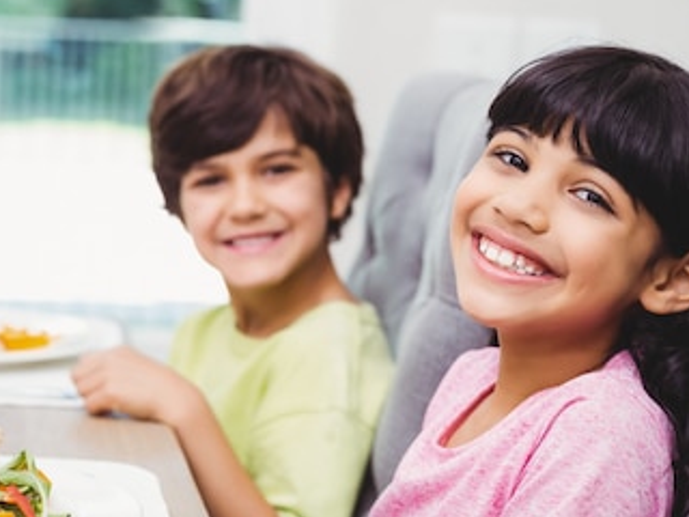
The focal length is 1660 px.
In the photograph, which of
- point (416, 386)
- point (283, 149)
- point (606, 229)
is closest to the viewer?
point (606, 229)

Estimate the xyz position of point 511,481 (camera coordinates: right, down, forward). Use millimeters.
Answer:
(128, 171, 1286)

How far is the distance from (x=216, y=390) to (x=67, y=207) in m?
1.54

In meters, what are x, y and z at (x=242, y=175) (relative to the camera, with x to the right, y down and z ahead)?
(-0.12, -0.10, 1.94)

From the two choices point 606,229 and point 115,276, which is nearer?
point 606,229

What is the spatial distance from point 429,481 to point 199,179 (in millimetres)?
684

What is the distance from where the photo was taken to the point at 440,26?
2.98 m

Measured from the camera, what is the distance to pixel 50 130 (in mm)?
3352

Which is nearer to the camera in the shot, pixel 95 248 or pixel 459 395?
pixel 459 395

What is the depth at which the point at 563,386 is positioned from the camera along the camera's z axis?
1.29m

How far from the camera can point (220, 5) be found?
3278 mm

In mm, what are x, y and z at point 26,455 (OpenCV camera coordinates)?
(-238, 148, 1241)

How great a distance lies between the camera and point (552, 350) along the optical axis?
1380 millimetres

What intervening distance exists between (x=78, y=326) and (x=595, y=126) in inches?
36.3

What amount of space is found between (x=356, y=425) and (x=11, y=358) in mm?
390

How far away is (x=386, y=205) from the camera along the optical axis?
205cm

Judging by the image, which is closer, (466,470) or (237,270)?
(466,470)

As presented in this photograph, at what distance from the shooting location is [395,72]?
298 cm

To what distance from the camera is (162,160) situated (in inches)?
79.4

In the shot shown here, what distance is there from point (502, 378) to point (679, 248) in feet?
0.73

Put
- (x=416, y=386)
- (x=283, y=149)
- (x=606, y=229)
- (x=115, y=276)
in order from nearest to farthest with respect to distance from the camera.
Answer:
(x=606, y=229), (x=416, y=386), (x=283, y=149), (x=115, y=276)

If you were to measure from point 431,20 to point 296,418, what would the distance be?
140 cm

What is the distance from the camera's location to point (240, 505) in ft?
5.37
